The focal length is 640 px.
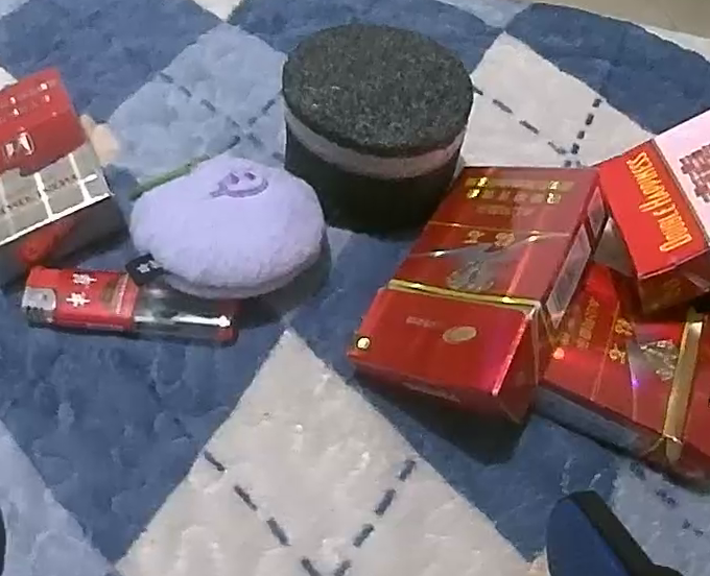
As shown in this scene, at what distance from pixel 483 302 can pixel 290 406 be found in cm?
7.3

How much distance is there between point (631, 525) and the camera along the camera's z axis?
0.643 feet

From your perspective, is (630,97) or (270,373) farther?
(630,97)

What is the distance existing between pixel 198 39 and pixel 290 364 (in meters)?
0.185

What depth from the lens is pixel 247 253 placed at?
0.678 ft

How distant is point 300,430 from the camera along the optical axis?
0.684ft

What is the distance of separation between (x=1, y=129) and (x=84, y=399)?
122 millimetres

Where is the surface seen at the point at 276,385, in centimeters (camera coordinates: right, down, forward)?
(-2.7, 3.3, 21.6)

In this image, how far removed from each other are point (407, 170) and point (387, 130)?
1.6 cm

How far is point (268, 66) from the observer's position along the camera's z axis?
0.296 metres

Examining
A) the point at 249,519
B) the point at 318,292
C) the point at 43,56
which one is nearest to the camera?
the point at 249,519

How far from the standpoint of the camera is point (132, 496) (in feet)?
0.630

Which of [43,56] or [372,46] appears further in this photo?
[43,56]

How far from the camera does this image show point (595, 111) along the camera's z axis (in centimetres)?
29.7

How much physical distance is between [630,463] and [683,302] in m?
0.061

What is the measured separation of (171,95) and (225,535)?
0.198 meters

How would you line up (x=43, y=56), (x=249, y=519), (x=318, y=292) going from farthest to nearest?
(x=43, y=56) → (x=318, y=292) → (x=249, y=519)

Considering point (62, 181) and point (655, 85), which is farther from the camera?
point (655, 85)

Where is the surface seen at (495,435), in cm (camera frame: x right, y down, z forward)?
(4.8, 4.9, 21.1)

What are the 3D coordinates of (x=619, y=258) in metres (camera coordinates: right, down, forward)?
(0.101, -0.012, 0.230)

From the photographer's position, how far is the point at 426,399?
0.216 metres

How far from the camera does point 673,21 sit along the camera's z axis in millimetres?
1487

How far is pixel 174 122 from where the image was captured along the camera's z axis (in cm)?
27.4
